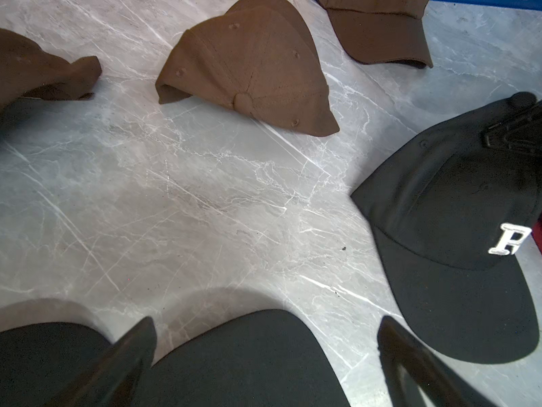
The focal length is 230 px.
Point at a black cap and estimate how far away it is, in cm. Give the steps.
Location: (451, 192)
Opposite edges: (434, 125), (526, 354)
Span in the image = sqrt((526 - 434)**2 + (354 - 125)**2) = 247 px
Actual span ~ 24.4 cm
Distance from the camera = focal length * actual span / span in the image = 230 * 24.4 / 247 = 22.7 cm
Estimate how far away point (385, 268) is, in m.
0.242
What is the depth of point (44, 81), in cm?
17.4
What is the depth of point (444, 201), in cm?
21.8
